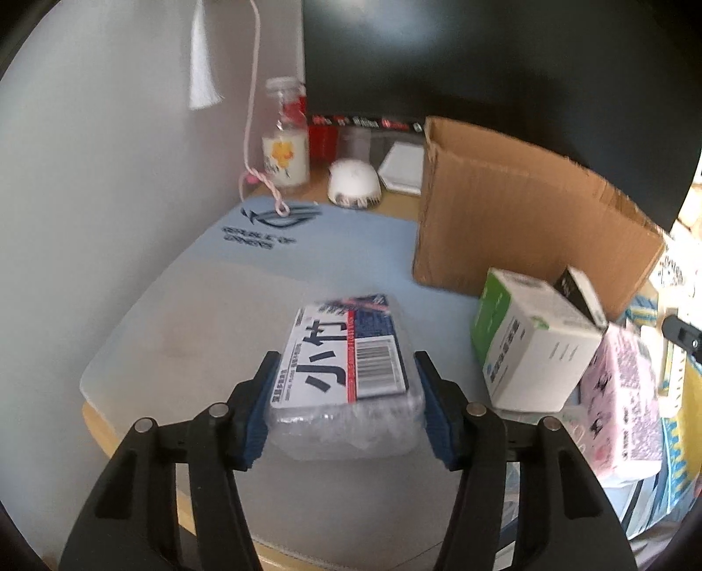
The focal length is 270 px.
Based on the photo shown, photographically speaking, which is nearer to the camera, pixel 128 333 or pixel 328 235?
pixel 128 333

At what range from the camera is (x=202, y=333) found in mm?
168

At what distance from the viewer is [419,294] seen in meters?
0.198

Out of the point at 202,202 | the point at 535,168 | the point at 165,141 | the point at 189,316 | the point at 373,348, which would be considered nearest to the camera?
the point at 373,348

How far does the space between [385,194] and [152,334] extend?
0.963 feet

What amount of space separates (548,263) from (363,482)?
0.581 feet

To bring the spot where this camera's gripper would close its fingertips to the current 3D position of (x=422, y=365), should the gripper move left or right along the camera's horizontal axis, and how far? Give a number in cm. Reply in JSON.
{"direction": "right", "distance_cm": 3.0}

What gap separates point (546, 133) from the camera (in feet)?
0.665

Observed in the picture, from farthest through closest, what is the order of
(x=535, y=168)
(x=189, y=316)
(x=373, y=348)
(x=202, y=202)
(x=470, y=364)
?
(x=202, y=202), (x=535, y=168), (x=189, y=316), (x=470, y=364), (x=373, y=348)

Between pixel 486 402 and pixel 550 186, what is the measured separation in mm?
132

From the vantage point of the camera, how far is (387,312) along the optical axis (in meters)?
0.131

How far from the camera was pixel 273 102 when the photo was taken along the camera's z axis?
0.247 metres

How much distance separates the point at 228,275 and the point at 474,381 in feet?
0.657

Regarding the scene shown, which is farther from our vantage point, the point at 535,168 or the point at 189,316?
the point at 535,168

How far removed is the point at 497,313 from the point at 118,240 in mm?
305

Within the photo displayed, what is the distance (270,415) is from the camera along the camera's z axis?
81 mm

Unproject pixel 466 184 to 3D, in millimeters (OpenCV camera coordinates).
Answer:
(68, -59, 136)

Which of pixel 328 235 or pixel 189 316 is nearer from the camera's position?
pixel 189 316

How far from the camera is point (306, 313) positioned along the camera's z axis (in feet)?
0.464

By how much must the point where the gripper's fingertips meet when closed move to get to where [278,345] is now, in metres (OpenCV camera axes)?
(-0.043, 0.002, 0.034)

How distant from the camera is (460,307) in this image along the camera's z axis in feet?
0.618

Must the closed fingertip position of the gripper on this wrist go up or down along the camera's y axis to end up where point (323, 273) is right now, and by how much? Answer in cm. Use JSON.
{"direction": "up", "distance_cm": 4.6}

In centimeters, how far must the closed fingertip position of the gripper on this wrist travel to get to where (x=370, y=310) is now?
2.7

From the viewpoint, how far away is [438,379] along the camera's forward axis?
92 mm

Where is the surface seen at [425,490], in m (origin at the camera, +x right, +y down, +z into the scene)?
(0.038, 0.099, 0.101)

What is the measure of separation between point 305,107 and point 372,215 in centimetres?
15.1

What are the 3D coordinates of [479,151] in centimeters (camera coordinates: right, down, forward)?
(14.1, -14.6, 23.9)
